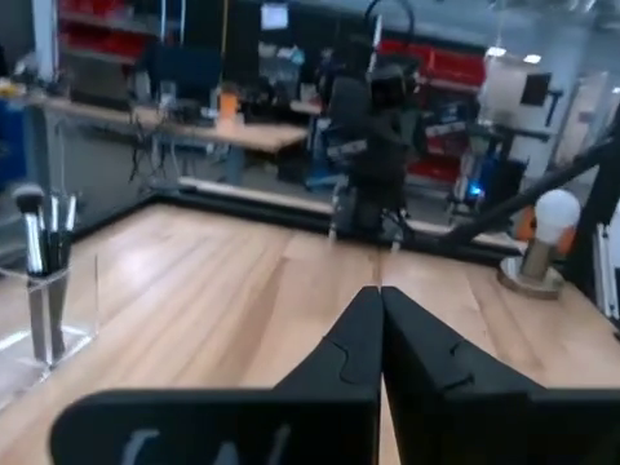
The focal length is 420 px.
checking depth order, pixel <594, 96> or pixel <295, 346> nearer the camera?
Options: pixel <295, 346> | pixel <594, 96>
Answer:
pixel <295, 346>
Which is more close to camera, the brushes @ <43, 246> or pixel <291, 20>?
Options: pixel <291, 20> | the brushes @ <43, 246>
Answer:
the brushes @ <43, 246>
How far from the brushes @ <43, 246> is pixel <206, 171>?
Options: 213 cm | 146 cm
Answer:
213 cm
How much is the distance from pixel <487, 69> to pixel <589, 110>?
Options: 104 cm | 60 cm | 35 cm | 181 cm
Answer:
104 cm
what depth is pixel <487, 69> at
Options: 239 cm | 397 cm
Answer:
397 cm
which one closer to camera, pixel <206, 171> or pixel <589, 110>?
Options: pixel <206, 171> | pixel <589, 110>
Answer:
pixel <206, 171>
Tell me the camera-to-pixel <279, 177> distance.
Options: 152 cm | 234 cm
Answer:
234 cm
